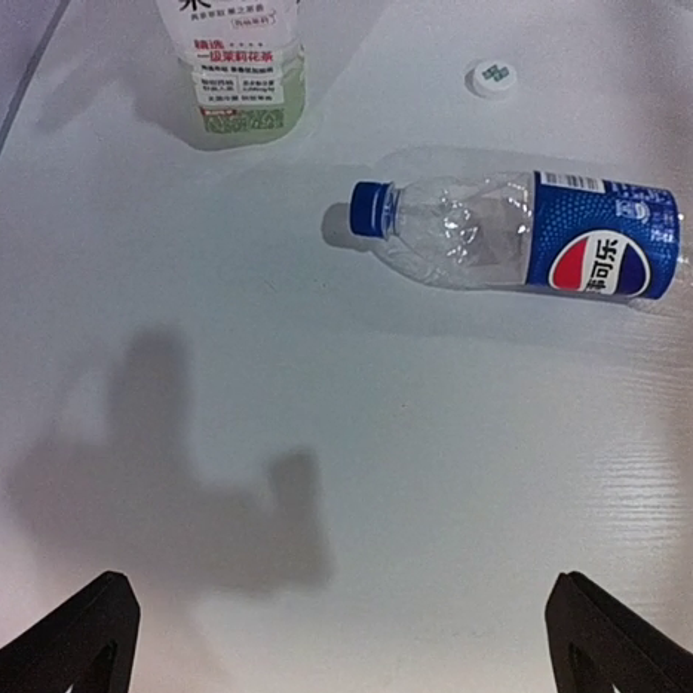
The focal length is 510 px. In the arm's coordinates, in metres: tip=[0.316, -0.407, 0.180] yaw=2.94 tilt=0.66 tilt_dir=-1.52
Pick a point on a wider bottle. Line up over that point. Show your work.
Wider bottle: at (239, 74)
Where the gripper would land: (402, 509)
Offset right in the picture: about -0.084 m
Offset up in the picture: about 0.244 m
Picture right, in the arm's axes = (cos(yaw), sin(yaw)) = (cos(2.94), sin(2.94)) = (-0.980, 0.200)
Picture up, in the arm's axes = (-sin(yaw), cos(yaw)) = (-0.200, -0.980)
Move = offset right * picture right + offset up * picture up = -0.084 * (-0.980, 0.200) + 0.244 * (-0.200, -0.980) = (0.034, -0.256) m
Target = tip + move = (0.316, -0.407) + (0.034, -0.256) = (0.350, -0.663) m
Distance to move = sqrt(0.034^2 + (-0.256)^2) = 0.258 m
Already lined up (within 0.02 m)? 0.258 >= 0.02, so no
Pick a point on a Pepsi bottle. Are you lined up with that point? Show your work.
Pepsi bottle: at (566, 238)
Where the gripper would land: (402, 509)
Offset right in the picture: about 0.085 m
Offset up in the picture: about 0.129 m
Picture right, in the arm's axes = (cos(yaw), sin(yaw)) = (cos(2.94), sin(2.94)) = (-0.980, 0.200)
Picture up, in the arm's axes = (-sin(yaw), cos(yaw)) = (-0.200, -0.980)
Move = offset right * picture right + offset up * picture up = 0.085 * (-0.980, 0.200) + 0.129 * (-0.200, -0.980) = (-0.109, -0.109) m
Target = tip + move = (0.316, -0.407) + (-0.109, -0.109) = (0.207, -0.516) m
Distance to move = sqrt((-0.109)^2 + (-0.109)^2) = 0.154 m
Lined up (within 0.02 m)? 0.154 >= 0.02, so no
